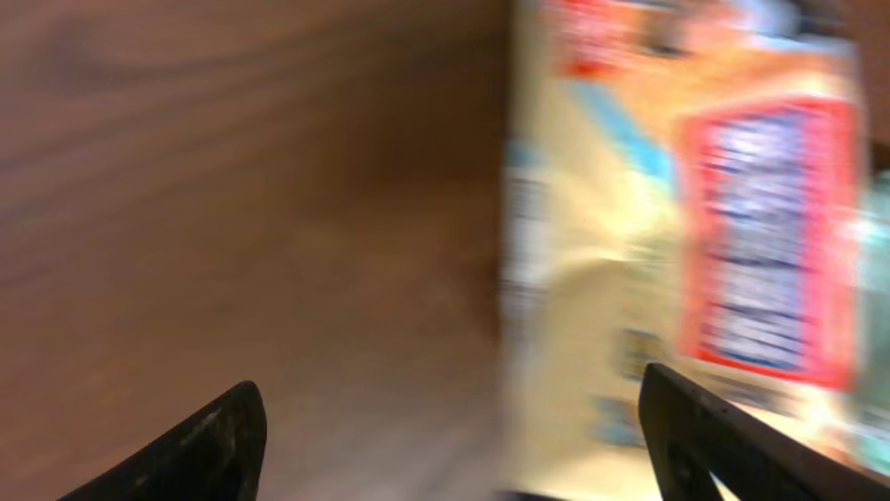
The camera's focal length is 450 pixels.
The red-framed label at <768, 152>: how long, in cm?
8 cm
Compute the depth of the red-framed label at <768, 152> in camera coordinates. Measure in cm.
14 cm
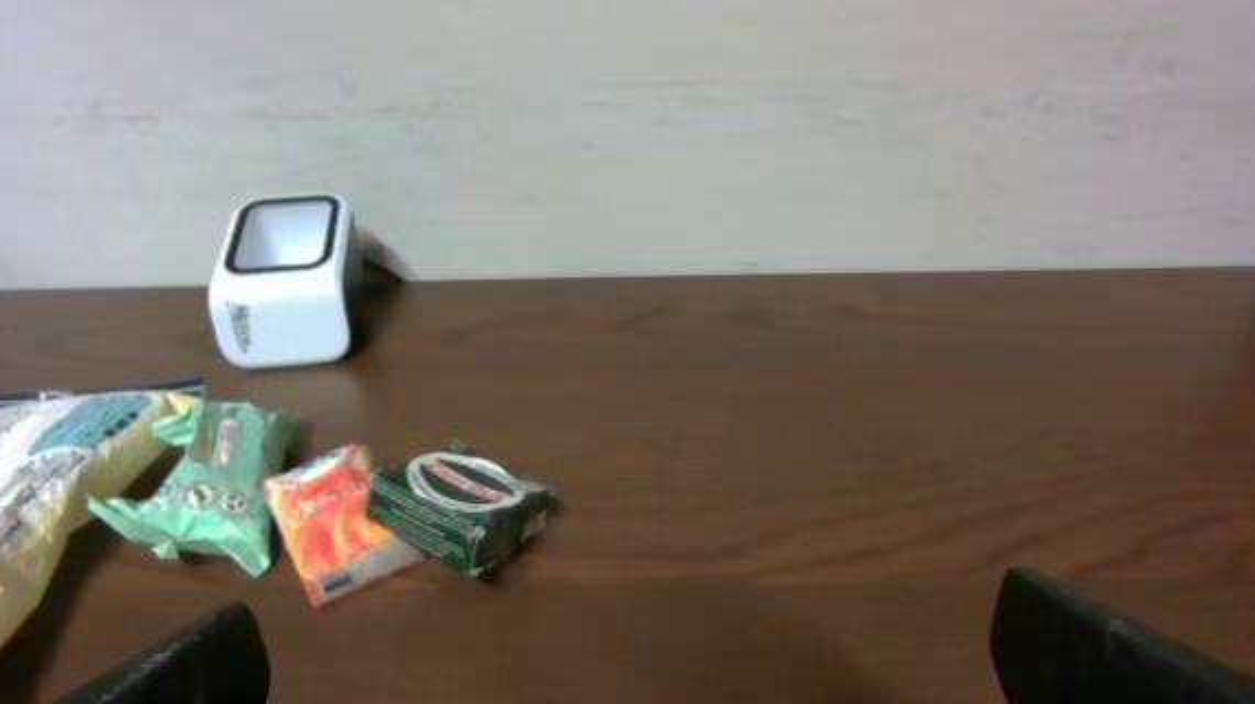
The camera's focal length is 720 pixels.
Compute the depth of the dark green Zam-Buk ointment box at <463, 507> in camera coordinates. Measure in cm.
31 cm
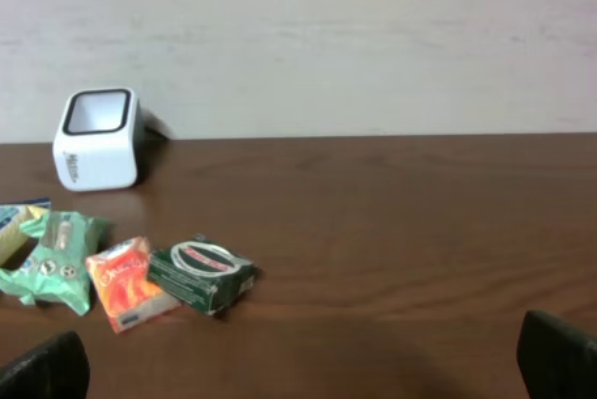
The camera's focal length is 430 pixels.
Compute the depth of the dark green Zam-Buk ointment box at <197, 271> in camera coordinates. Measure in cm.
31 cm
